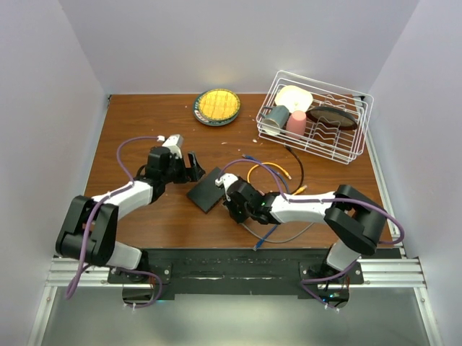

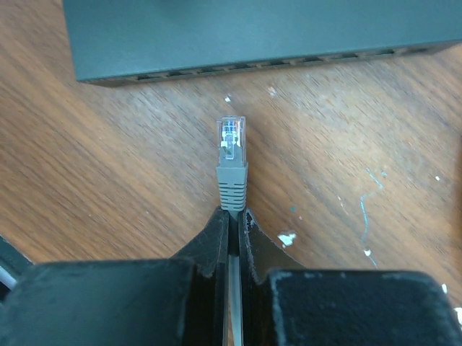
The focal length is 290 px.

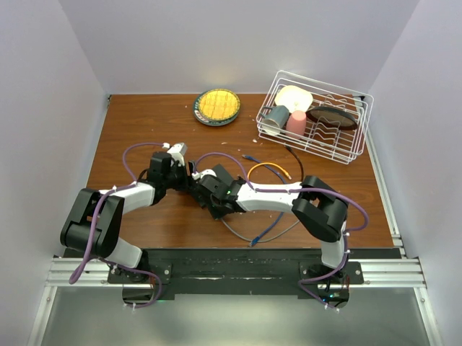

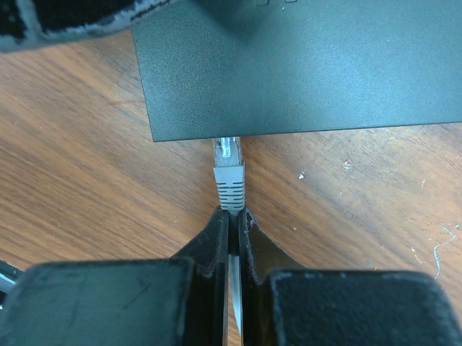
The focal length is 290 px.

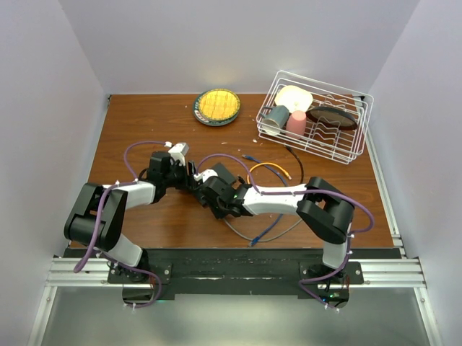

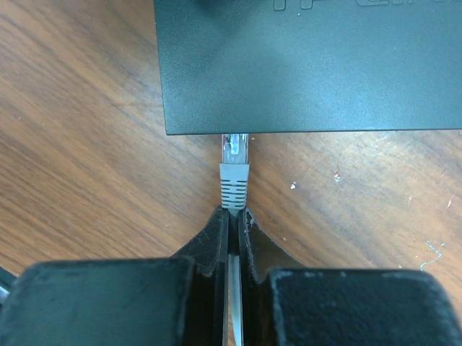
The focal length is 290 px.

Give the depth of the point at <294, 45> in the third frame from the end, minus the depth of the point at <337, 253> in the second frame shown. -5.5 cm
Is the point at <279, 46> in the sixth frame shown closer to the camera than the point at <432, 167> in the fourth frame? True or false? True
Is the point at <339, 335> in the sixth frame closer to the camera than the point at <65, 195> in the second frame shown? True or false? True
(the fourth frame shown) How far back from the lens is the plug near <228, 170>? 12.3 cm
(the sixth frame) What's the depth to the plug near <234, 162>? 12.6 cm
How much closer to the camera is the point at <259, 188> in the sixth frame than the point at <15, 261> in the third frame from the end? 3.0 cm
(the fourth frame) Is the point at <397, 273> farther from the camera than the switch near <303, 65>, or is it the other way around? The switch near <303, 65>
